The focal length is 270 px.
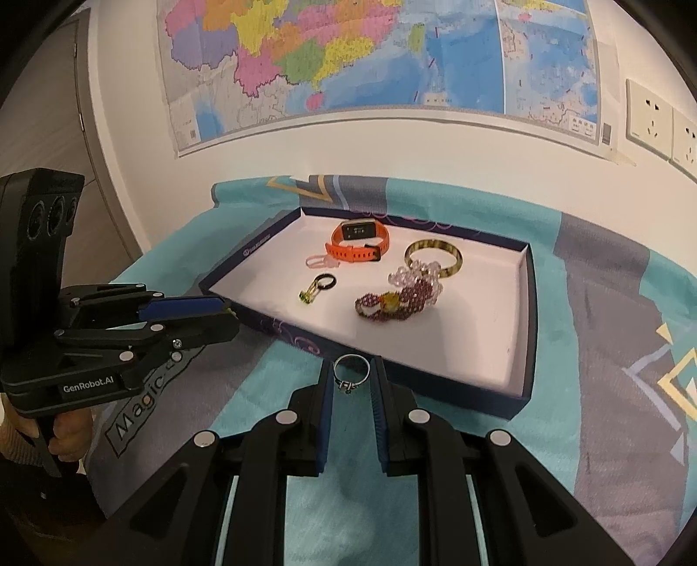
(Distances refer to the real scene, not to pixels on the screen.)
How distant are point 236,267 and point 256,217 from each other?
7.61 inches

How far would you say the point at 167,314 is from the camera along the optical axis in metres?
0.139

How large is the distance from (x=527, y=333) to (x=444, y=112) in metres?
0.285

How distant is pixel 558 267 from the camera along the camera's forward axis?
22.9 centimetres

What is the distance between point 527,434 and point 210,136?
72.3 cm

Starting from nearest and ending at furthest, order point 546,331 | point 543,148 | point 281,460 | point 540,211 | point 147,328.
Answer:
point 281,460, point 147,328, point 546,331, point 543,148, point 540,211

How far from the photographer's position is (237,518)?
0.039 meters

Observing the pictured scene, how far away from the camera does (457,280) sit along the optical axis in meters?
0.245

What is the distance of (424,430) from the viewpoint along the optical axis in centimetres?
7.1

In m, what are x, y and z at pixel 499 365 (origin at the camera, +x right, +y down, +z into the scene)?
(0.111, 0.047, 0.172)

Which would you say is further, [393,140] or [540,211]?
[393,140]

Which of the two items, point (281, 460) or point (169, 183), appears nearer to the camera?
point (281, 460)

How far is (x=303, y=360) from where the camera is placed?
0.201 m

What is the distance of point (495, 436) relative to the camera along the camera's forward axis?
0.212 ft

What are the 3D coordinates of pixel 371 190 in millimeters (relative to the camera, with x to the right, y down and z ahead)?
(32, -166, 374)

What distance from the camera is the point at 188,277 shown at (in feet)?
1.033

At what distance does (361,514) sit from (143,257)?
1.715ft
